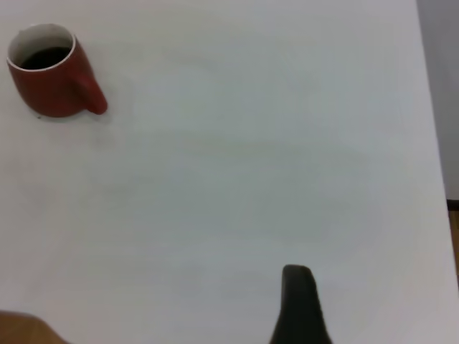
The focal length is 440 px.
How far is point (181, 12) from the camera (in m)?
0.675
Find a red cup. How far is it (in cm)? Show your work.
Position in the image: (50, 82)
Opposite edges: (18, 91), (88, 60)
Span in the image = sqrt((88 - 18)^2 + (91 - 60)^2) = 77 px
Actual span ≈ 9.4 cm
Distance from the camera = focal length * actual span / span in the image = 440 * 9.4 / 77 = 53.7 cm
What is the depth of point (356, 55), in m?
0.650
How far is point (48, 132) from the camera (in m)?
0.565
